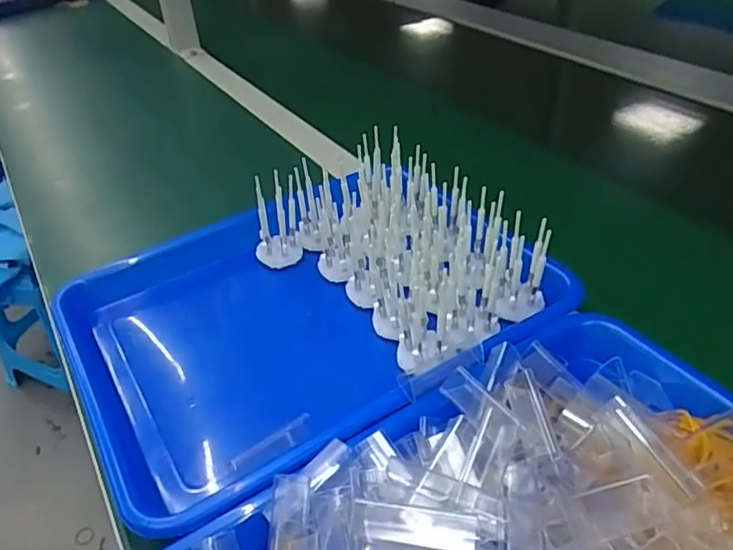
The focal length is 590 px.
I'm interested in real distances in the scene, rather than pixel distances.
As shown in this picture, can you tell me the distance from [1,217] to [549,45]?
3.682ft

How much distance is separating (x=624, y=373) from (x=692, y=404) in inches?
1.53

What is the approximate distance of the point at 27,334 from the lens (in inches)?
57.30

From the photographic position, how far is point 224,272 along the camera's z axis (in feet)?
1.692

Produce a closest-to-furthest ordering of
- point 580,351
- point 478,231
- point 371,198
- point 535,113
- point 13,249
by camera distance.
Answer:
point 580,351 → point 478,231 → point 371,198 → point 13,249 → point 535,113

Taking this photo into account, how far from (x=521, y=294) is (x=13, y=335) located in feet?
4.576

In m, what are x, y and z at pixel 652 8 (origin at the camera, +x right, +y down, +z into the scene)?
(0.636, -0.595, 1.362)

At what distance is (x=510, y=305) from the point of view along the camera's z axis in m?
0.431

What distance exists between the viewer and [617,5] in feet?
4.556

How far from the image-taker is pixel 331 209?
1.649 feet

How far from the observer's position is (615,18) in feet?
4.590

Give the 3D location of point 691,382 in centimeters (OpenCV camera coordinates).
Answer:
(19.2, 6.4, 36.5)

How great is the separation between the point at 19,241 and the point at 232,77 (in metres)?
0.546

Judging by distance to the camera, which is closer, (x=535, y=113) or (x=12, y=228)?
(x=12, y=228)

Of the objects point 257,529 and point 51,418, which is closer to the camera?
point 257,529

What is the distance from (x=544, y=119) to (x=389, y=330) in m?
1.400

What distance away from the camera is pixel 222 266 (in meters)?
0.512

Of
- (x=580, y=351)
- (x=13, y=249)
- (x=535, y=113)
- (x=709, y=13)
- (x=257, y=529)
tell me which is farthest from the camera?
(x=535, y=113)

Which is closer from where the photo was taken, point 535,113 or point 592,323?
point 592,323

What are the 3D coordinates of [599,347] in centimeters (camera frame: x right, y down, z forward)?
(14.9, 4.6, 39.1)

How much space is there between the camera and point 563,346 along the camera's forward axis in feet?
1.284

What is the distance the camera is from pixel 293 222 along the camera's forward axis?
50.3 centimetres

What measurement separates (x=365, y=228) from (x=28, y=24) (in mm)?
1296
